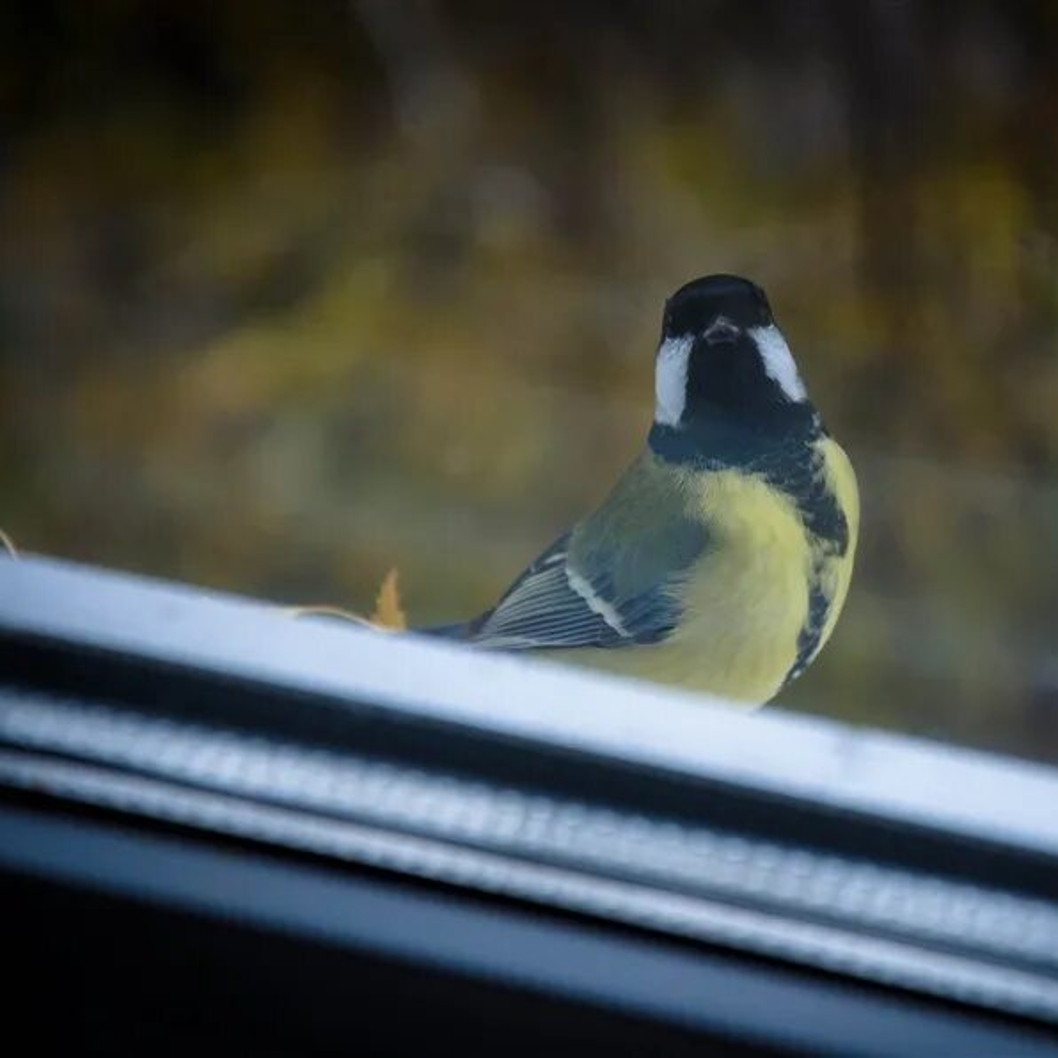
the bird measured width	5.0 cm
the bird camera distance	47.8 cm
